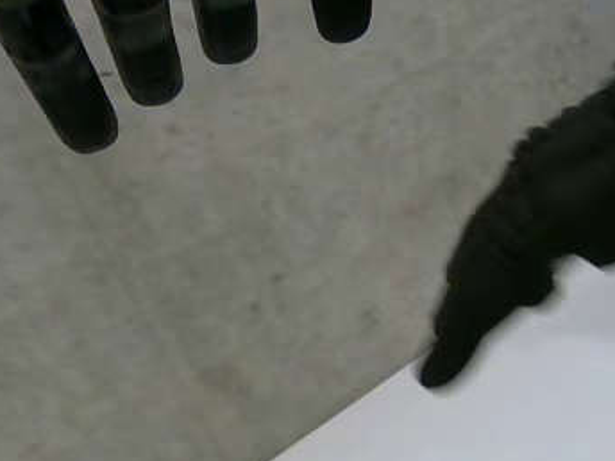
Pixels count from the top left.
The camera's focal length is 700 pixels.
From the surface at (301, 276), how far is the surface at (451, 113)? Give it in inches. -> 11.4 inches
what depth is the surface at (301, 276) at
Give it in inches. -> 30.6 inches
Range to the surface at (433, 288)? Give it in inches. -> 33.3 inches
Work out how far the surface at (215, 133) is from the camera's viewpoint. Give it in inches. -> 29.9 inches
